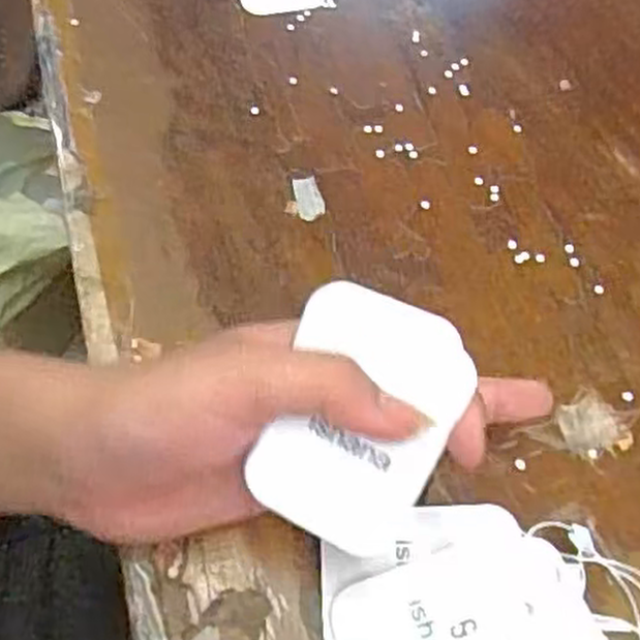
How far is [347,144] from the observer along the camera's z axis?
1.293 feet

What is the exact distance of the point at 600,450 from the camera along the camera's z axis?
13.34 inches

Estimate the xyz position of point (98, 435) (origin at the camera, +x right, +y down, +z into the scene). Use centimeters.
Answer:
(-6.6, 3.2, 24.2)

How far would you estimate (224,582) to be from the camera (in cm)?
29.8

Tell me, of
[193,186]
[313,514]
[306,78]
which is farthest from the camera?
[306,78]

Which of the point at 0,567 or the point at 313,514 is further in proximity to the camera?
the point at 0,567

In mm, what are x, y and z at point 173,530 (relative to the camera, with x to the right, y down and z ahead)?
(-50, 67, 278)

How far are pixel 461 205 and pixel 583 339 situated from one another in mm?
83

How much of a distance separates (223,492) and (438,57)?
0.907 feet

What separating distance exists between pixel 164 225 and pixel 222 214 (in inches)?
1.08

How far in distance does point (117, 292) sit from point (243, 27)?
0.18m

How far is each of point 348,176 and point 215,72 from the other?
97 millimetres

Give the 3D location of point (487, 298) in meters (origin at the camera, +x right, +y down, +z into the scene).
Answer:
(0.074, -0.013, 0.364)

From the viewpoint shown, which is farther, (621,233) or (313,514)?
(621,233)

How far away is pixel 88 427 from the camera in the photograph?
243 millimetres

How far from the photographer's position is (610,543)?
32.0 cm

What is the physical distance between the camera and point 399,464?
25.5 centimetres

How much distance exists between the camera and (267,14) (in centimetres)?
43.4

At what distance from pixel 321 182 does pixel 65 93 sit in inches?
5.48

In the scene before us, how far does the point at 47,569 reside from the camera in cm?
44.1

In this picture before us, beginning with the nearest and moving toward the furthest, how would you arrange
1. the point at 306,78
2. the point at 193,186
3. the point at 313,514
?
1. the point at 313,514
2. the point at 193,186
3. the point at 306,78

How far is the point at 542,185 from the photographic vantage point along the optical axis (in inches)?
15.51
